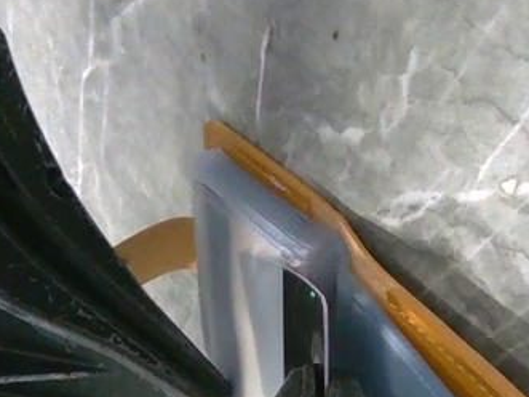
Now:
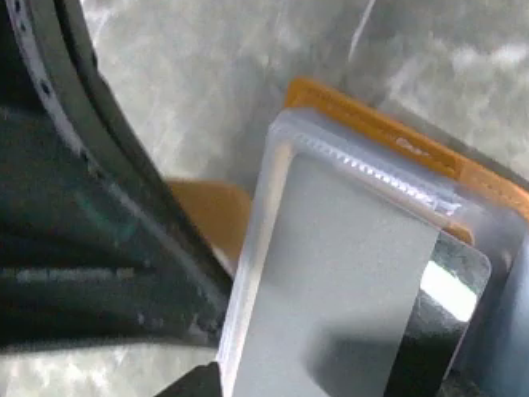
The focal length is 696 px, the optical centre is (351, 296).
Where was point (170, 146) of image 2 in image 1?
[167, 186]
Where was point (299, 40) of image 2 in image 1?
[225, 103]
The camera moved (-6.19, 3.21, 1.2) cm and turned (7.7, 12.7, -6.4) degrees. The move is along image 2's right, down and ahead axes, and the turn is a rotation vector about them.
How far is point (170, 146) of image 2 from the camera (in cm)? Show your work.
Same point in image 1: (167, 186)
Lens distortion: small
Corrected for the turn = (167, 186) rotated by (-7.7, -12.7, 6.4) degrees = (3, 245)
Disparity in x = 3 - 170 = -167 px
Pixels from centre = 3 - 351 = -348 px
Depth = (focal length * move right - pixels from centre * move ahead) / disparity = (696 * (-6.19) - (-348) * 1.2) / (-167) = (-4308.24 - (-417.6)) / (-167) = -3890.64 / (-167) = 23.3 cm
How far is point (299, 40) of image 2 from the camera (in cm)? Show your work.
Same point in image 1: (225, 103)
Lens distortion: small
Corrected for the turn = (225, 103) rotated by (-7.7, -12.7, 6.4) degrees = (81, 170)
Disparity in x = 81 - 299 = -218 px
Pixels from centre = 81 - 351 = -270 px
Depth = (focal length * move right - pixels from centre * move ahead) / disparity = (696 * (-6.19) - (-270) * 1.2) / (-218) = (-4308.24 - (-324)) / (-218) = -3984.24 / (-218) = 18.3 cm
